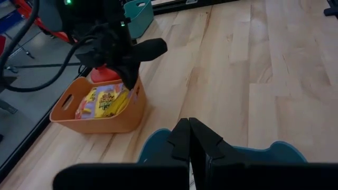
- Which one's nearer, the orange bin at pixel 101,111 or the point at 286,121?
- Pretty sure it's the point at 286,121.
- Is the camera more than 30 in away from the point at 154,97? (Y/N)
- N
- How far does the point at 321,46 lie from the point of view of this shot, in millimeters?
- About 383 mm.
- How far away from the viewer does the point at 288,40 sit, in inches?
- That's 16.8 in.
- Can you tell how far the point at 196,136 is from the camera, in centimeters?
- Its depth is about 7.9 cm.
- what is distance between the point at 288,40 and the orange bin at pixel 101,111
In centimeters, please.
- Roughly 49.2 cm in a straight line.
